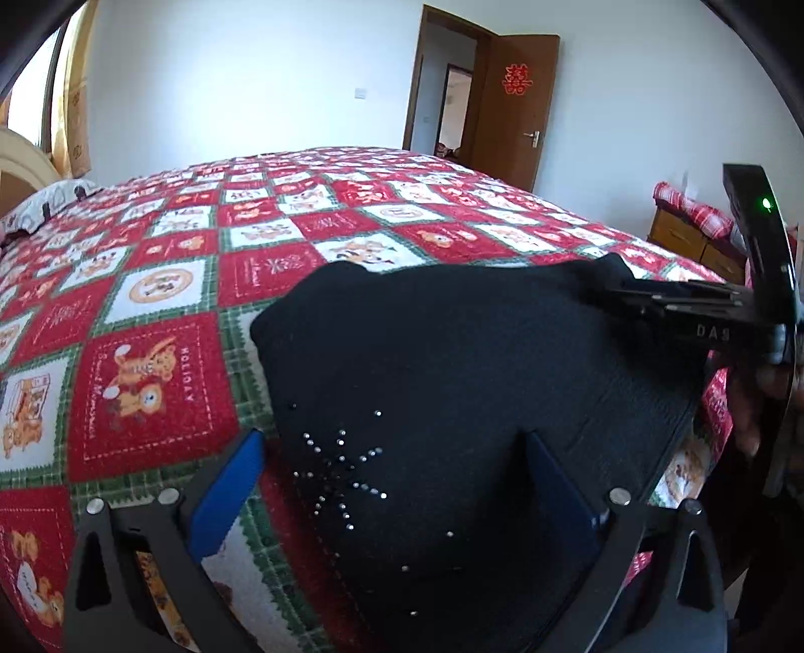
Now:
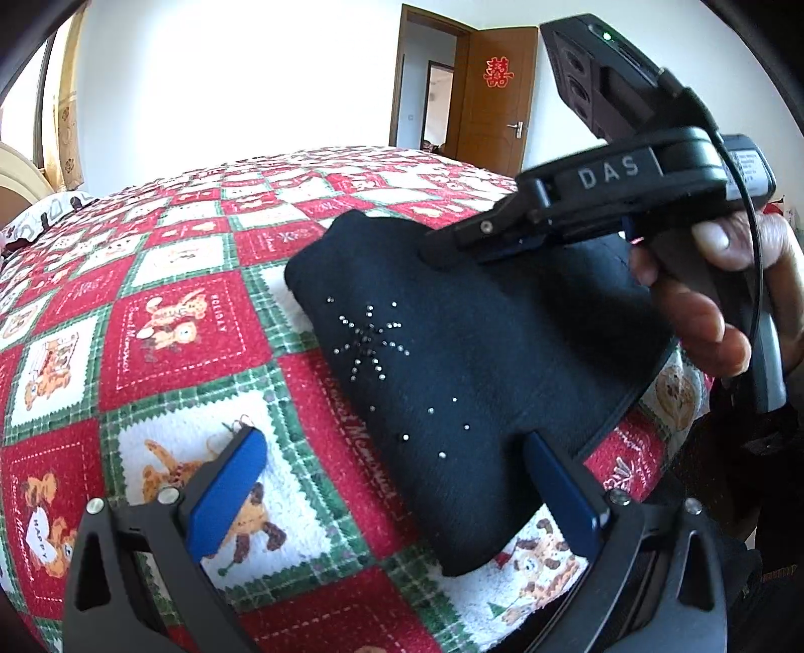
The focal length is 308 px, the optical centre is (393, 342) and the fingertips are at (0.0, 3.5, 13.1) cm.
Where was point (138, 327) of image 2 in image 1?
[105, 383]
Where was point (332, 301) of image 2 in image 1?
[296, 408]
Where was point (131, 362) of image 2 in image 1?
[97, 428]
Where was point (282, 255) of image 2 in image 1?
[266, 294]
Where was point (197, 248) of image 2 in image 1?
[177, 276]
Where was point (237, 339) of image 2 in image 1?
[204, 413]
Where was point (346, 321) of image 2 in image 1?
[312, 442]
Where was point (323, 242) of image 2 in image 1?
[294, 309]
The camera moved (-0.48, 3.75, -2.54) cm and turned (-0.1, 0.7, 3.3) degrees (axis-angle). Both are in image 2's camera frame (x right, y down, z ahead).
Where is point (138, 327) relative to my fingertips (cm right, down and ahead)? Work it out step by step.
Same point in image 1: (105, 383)
Lens distortion: too large to triangulate
Depth by eye ≈ 12.9 cm
Right of the camera ≈ -14.3 cm
Down from the camera ≈ -0.8 cm
Offset = (right, down, depth) - fingertips = (-14.3, -0.8, 12.9) - (0.0, 3.5, 13.1) = (-14.3, -4.3, -0.2) cm
Between the fingers? no
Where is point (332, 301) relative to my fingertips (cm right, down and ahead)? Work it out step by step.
Same point in image 1: (296, 408)
Lens distortion: small
Corrected for the turn = (296, 408) rotated by (0.1, -0.7, -3.3) degrees = (296, 413)
Disparity in y = 413 - 301 = 112 px
Pixels from centre = 413 - 342 = 71 px
Depth = (focal length · move down - pixels from centre · move ahead) / disparity = (308 · 3.75 - 71 · (-2.54)) / 112 = (1155 - (-180.34)) / 112 = 1335.34 / 112 = 11.9 cm
Right of the camera = (x - centre x) · depth / focal length = (332 - 393) · 11.9 / 308 = -2.4 cm
Down from the camera = (y - centre y) · depth / focal length = (301 - 342) · 11.9 / 308 = -1.6 cm
Offset = (right, down, depth) - fingertips = (-2.4, -1.6, 11.9) - (0.0, 3.5, 13.1) = (-2.4, -5.1, -1.2) cm
Between the fingers? no
